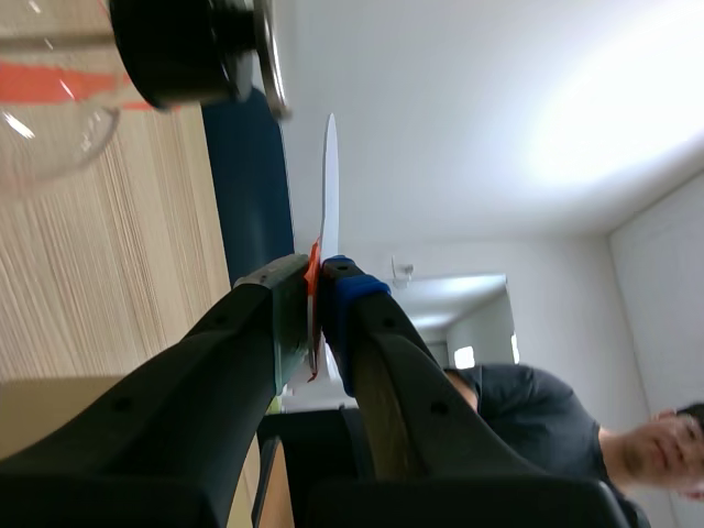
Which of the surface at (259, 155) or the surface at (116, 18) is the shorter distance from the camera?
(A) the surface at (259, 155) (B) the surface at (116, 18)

(B)

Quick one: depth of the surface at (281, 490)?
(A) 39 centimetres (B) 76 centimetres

(B)

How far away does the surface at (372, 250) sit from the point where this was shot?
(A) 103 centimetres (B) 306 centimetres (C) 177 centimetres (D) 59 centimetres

(B)

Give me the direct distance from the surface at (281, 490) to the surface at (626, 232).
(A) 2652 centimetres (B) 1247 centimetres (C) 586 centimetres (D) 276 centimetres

(D)

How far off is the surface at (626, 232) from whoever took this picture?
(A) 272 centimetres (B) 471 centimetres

(A)

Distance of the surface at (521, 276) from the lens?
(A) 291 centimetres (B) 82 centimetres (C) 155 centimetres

(A)

